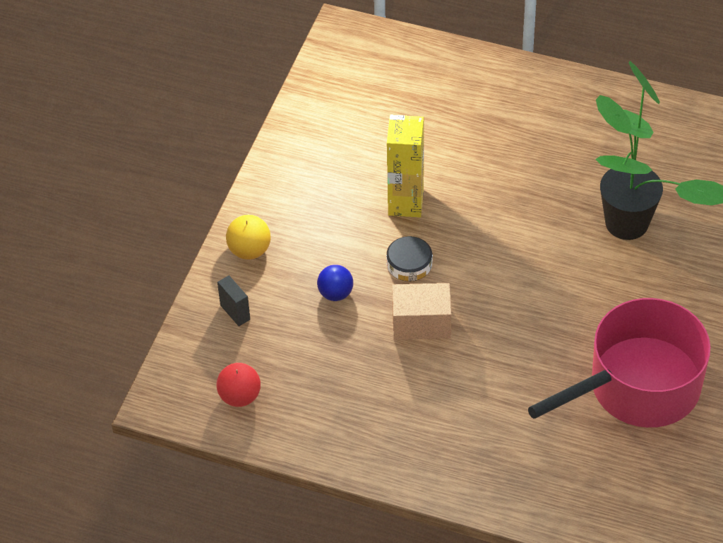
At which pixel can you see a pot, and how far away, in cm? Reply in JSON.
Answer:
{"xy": [643, 364], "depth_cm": 367.4}

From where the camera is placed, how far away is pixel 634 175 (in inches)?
150.10

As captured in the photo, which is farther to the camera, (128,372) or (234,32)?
(234,32)

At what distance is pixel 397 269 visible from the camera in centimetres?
378.3

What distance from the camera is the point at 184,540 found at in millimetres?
4475

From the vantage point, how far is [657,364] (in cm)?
367.4

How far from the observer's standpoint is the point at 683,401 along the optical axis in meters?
3.554

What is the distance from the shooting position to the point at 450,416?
3.621 meters

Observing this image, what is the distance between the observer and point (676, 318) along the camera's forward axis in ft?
11.948

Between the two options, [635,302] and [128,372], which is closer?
[635,302]

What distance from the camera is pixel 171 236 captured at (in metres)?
4.994

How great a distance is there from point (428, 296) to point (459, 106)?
0.534 metres

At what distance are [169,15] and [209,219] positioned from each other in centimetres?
71.2

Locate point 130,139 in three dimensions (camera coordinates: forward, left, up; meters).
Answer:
(5.188, 0.583, 0.332)

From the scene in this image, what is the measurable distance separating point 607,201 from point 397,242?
1.290 feet

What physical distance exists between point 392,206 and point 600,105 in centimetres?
46.1

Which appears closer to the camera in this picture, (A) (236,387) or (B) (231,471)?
(A) (236,387)

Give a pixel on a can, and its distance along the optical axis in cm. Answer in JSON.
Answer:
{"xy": [409, 259], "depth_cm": 379.2}

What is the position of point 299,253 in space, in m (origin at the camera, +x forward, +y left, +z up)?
(3.851, 0.116, 0.034)
